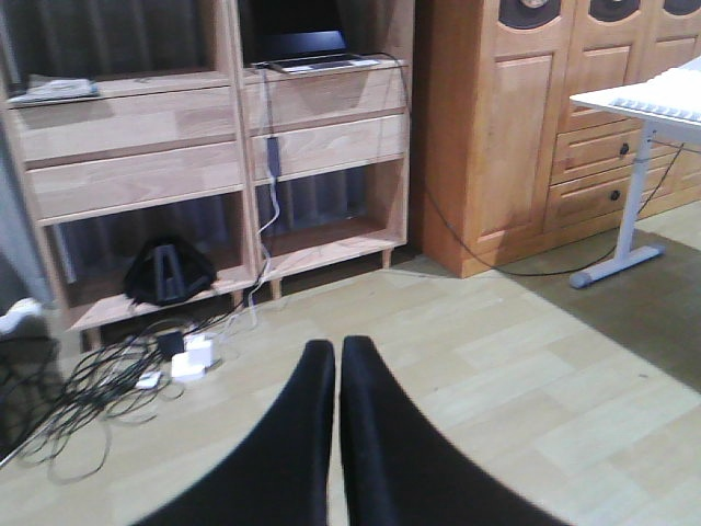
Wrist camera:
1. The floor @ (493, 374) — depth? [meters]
About 1.521 m
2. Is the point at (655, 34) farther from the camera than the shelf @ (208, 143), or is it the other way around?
The point at (655, 34)
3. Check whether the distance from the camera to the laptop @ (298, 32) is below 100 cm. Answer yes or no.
No
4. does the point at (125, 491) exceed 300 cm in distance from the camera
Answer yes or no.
No
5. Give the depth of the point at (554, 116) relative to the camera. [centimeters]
About 191.1 cm
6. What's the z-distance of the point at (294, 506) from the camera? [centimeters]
About 6.1 cm
